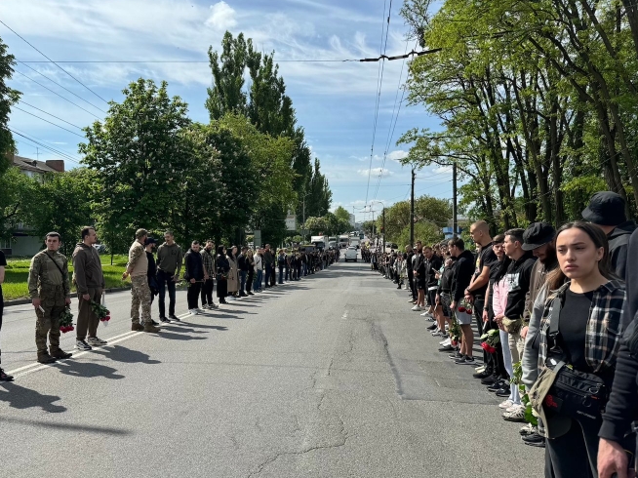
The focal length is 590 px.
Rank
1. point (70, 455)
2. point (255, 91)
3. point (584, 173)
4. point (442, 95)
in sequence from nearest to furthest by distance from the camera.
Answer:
1. point (70, 455)
2. point (584, 173)
3. point (442, 95)
4. point (255, 91)

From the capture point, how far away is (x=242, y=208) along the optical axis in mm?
38672

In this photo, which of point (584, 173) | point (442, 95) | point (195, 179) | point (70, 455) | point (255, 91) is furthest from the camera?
point (255, 91)

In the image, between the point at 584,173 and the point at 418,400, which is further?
the point at 584,173

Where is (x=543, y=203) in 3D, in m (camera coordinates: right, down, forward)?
(9.16, -1.44, 24.52)

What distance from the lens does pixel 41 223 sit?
168ft

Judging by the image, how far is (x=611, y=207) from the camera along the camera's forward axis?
4519mm

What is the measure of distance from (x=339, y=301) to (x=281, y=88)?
40.0 m

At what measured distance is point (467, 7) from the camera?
15.3 m

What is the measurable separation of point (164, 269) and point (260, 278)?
12027mm

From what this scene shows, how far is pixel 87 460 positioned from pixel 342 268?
193 ft

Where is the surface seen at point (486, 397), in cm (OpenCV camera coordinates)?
(194, 185, 691)

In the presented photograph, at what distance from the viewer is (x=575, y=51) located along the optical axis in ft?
56.3

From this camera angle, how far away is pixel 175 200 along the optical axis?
32751mm

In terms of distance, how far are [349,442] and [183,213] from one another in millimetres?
32449

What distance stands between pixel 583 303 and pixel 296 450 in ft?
8.90

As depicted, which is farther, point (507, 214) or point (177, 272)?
point (507, 214)

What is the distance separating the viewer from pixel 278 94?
182ft

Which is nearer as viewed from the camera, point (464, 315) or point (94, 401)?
point (94, 401)

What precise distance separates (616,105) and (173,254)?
11928mm

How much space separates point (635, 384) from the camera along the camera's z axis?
205 centimetres

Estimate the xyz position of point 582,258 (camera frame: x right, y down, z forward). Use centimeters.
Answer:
(131, 10, 298)

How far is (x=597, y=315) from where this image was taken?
113 inches
